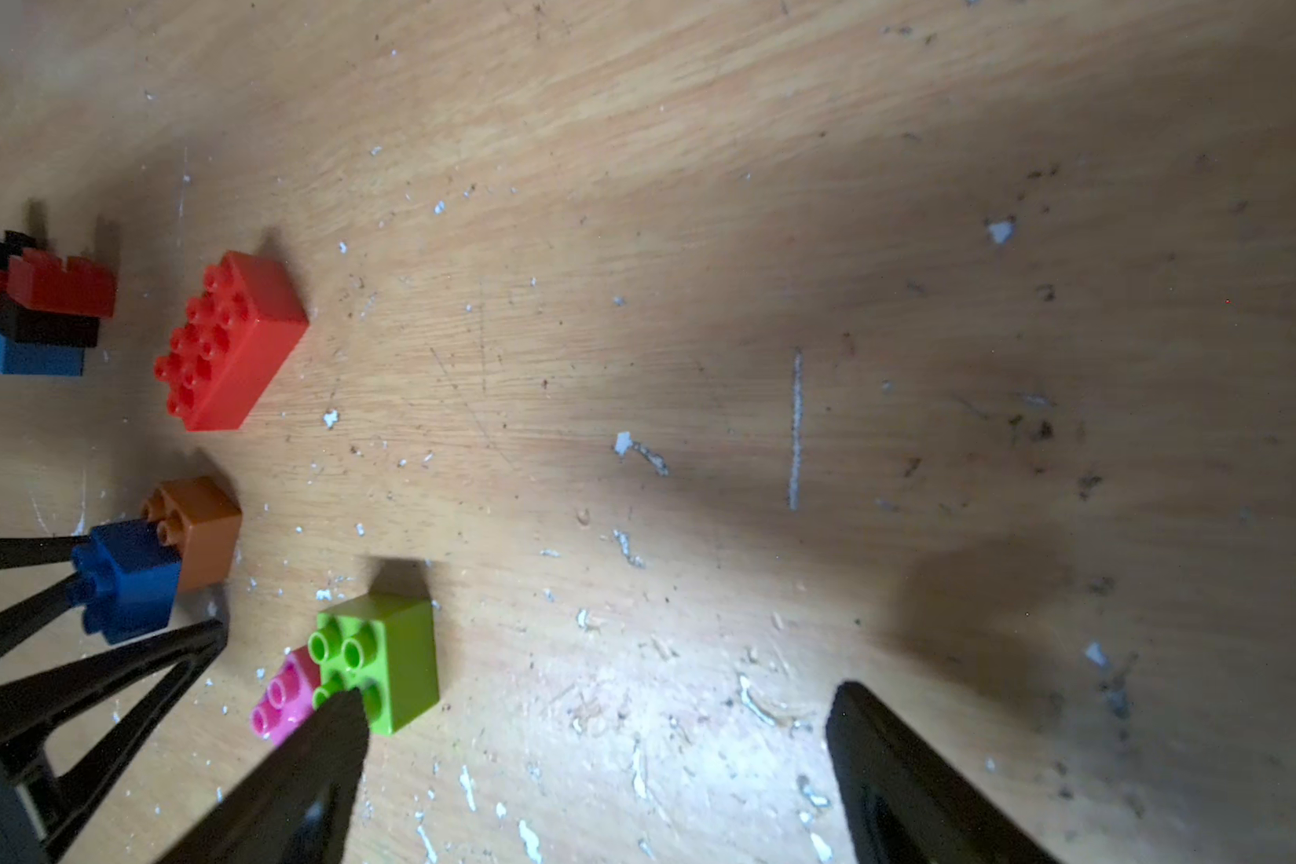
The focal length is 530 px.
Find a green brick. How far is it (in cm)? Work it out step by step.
Location: (372, 653)
Opposite edges: (320, 669), (435, 659)
Span in the image = √((435 - 320)² + (669 - 659)²) = 115 px
True span ≈ 3.6 cm
Distance from the camera = focal length · true span / span in the image = 530 · 3.6 / 115 = 16.6 cm
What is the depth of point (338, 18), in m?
0.188
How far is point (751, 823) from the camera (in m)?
0.123
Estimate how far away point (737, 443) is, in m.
0.123
